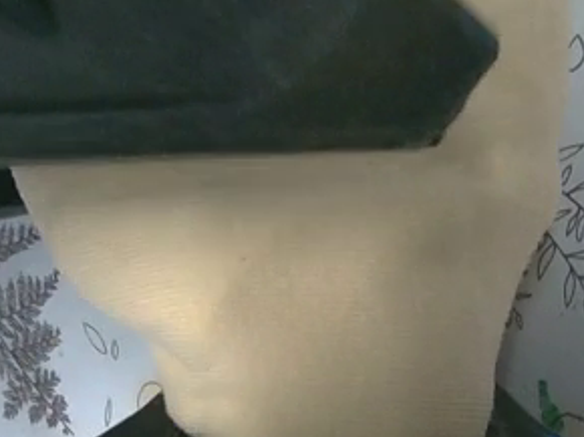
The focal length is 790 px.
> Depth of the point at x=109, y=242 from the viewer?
I'd estimate 94 mm.
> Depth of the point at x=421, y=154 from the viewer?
I'd estimate 89 mm.
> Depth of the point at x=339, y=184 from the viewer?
I'd estimate 89 mm.
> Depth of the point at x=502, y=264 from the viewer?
I'd estimate 95 mm.
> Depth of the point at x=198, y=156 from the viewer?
I'd estimate 80 mm.
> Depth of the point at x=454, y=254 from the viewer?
I'd estimate 90 mm.
